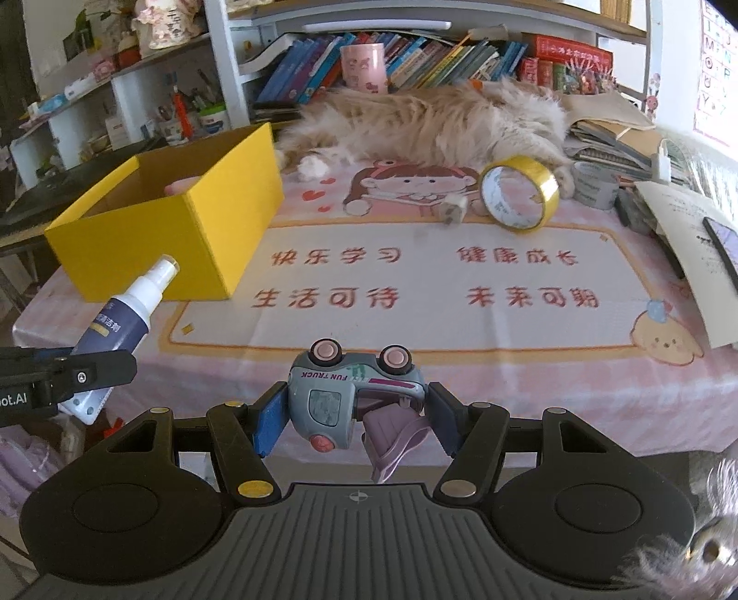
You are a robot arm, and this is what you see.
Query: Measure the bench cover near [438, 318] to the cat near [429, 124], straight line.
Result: About 35.3cm
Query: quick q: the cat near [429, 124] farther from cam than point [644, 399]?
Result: Yes
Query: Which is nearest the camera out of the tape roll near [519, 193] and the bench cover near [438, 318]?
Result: The bench cover
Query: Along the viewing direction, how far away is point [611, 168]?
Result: About 43.3cm
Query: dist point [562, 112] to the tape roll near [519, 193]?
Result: About 20.5cm
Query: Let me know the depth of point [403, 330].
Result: About 27.4cm
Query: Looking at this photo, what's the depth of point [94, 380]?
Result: About 13.3cm
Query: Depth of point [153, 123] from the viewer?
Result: About 81.3cm
